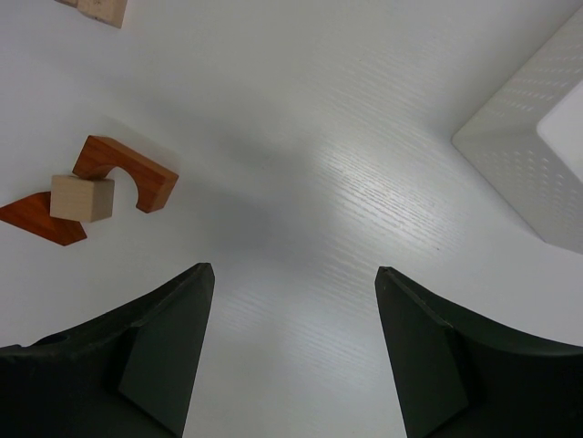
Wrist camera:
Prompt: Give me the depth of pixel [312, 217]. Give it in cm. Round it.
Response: 28 cm

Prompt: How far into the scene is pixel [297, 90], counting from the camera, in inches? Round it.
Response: 10 in

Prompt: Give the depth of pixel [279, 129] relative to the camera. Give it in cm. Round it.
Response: 27 cm

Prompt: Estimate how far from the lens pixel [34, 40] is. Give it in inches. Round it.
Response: 10 in

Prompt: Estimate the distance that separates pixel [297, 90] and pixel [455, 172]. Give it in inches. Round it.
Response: 5 in

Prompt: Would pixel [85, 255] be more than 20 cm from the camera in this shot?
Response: Yep

